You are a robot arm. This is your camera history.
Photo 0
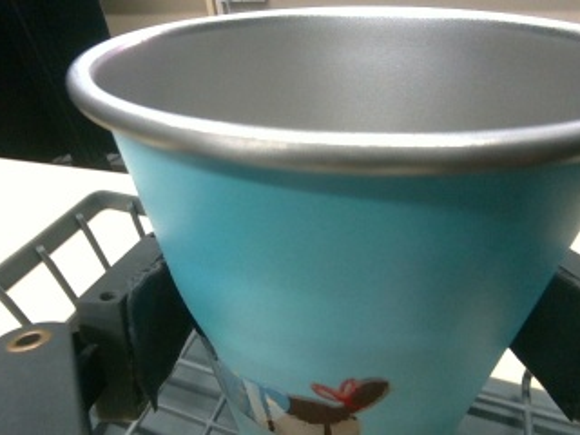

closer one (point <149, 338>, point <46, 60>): point <149, 338>
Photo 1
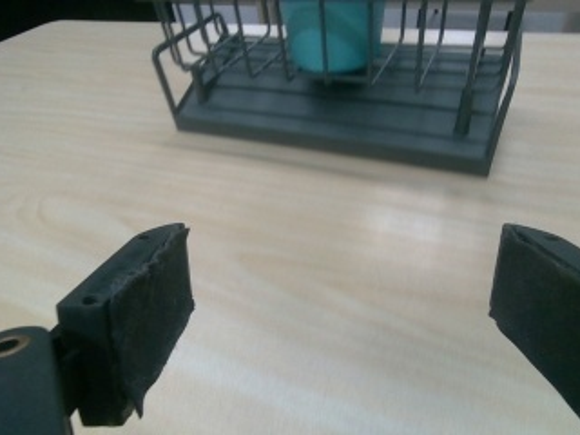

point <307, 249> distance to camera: 21.2 cm
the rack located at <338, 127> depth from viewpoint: 26.2 cm
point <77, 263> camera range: 22.7 cm
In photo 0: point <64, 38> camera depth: 109.0 cm
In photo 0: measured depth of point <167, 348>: 7.9 cm
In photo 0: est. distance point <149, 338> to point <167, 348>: 0.8 cm
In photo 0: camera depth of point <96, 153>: 137.6 cm
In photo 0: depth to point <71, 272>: 29.2 cm
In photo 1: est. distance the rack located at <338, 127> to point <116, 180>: 15.9 cm
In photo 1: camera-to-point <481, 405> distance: 14.5 cm
